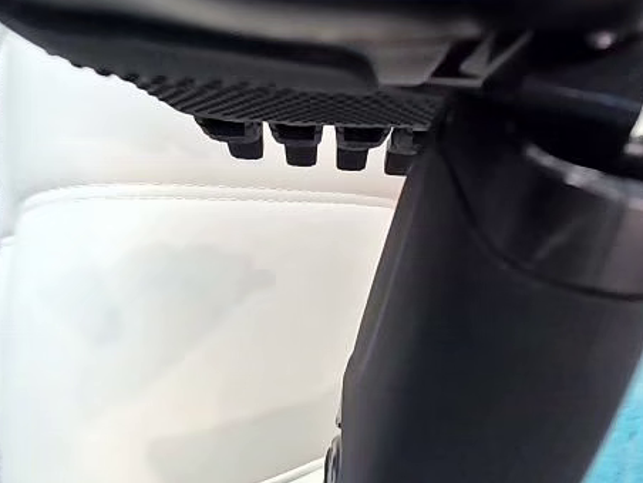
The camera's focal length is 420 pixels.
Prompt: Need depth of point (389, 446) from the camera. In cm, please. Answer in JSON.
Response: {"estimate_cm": 6.4}

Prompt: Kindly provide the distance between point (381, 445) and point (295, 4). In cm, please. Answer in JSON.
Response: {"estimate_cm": 6.1}

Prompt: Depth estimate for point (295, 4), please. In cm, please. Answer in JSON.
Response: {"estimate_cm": 4.4}

